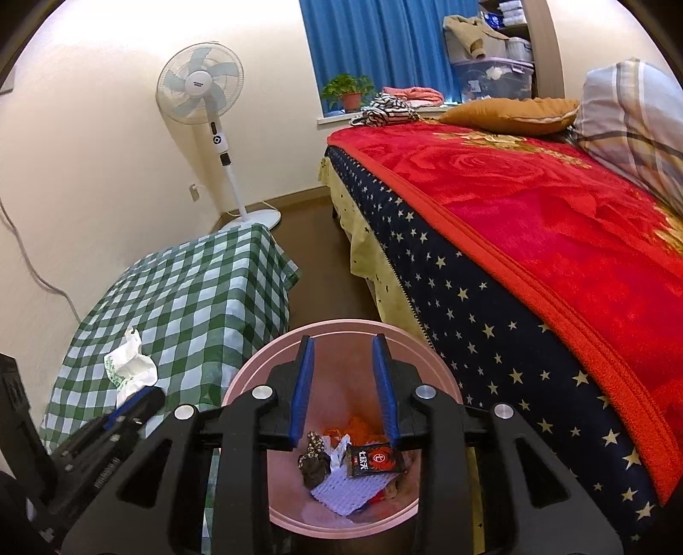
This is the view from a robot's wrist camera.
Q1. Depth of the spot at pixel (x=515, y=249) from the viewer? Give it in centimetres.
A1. 16 centimetres

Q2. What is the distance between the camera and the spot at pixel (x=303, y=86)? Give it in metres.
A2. 1.19 metres

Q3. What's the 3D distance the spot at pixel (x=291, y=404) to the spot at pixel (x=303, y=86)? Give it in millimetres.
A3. 1609 millimetres

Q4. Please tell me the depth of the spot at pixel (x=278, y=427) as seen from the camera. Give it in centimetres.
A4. 7 centimetres

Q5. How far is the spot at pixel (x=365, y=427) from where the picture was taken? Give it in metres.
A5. 0.42 metres

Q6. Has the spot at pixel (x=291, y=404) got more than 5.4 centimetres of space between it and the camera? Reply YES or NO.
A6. YES

